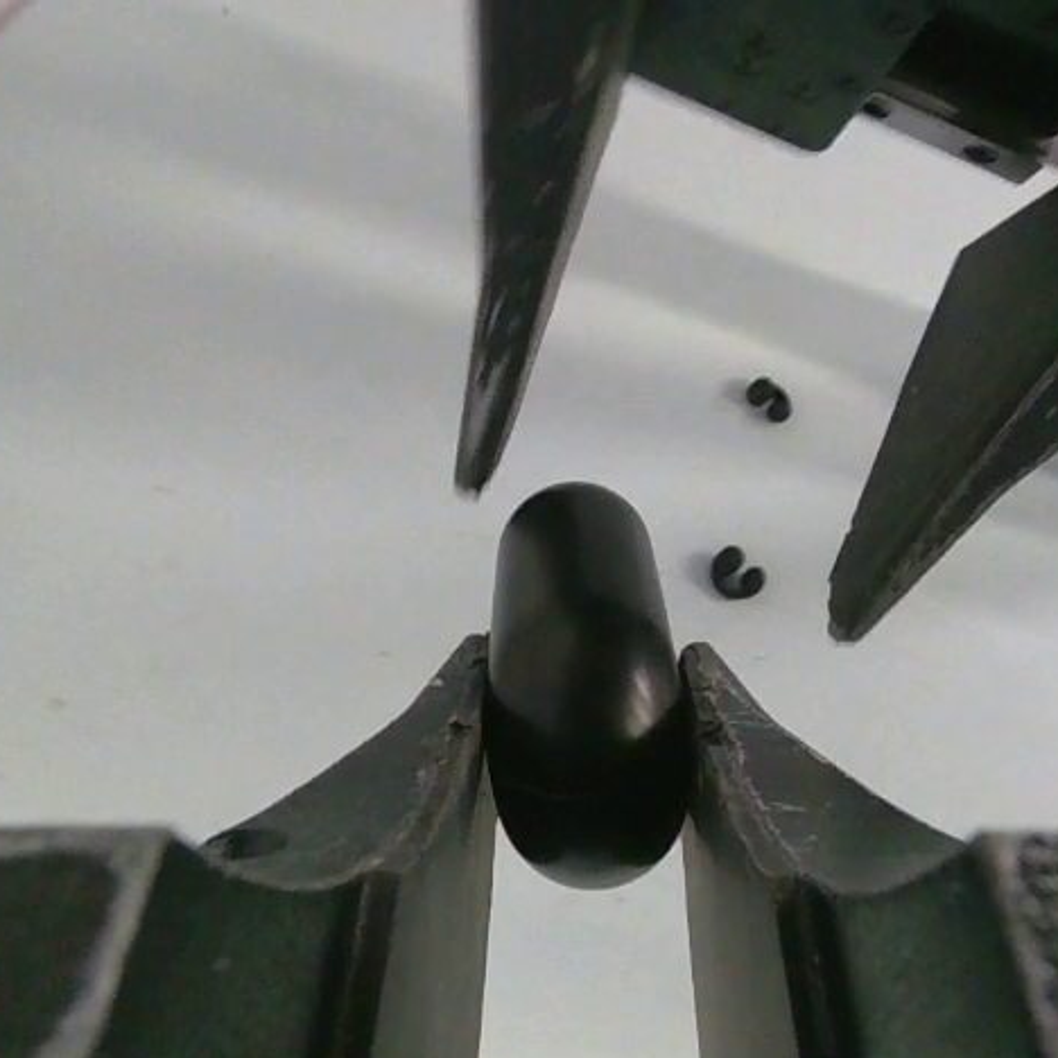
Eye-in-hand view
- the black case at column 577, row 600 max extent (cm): 5.6
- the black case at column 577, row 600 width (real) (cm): 2.4
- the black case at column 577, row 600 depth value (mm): 121
